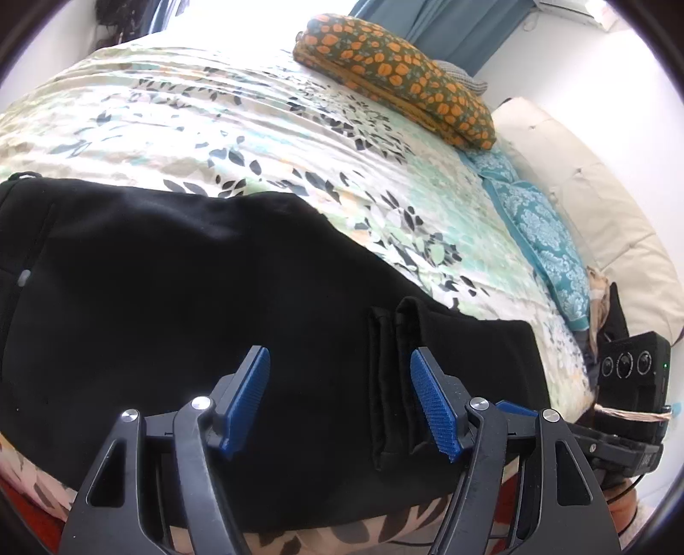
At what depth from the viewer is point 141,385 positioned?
0.105 metres

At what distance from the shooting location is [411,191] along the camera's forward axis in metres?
0.478

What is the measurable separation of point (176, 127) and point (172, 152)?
6.8 cm

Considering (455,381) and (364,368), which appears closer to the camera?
(455,381)

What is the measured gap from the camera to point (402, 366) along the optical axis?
0.669 feet

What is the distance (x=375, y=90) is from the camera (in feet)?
2.709

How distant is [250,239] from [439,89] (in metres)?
1.043

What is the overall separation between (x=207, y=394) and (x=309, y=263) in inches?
5.07

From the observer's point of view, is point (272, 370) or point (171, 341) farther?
point (272, 370)

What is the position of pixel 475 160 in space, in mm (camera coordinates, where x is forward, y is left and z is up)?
(987, -619, 554)

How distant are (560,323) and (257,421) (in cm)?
82.0

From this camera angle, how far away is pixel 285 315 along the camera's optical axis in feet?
0.587

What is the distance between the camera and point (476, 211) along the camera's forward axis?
0.637 meters

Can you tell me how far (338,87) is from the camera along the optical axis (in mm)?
735

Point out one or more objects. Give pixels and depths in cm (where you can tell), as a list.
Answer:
- teal patterned pillow (543, 239): 67.7 cm
- leaf-patterned bedspread (265, 141): 32.0 cm
- black pants (180, 308): 13.9 cm
- cream cushion (599, 192)

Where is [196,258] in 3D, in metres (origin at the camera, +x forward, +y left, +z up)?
(0.160, 0.096, 0.016)

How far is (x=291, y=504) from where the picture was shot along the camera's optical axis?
0.366 ft
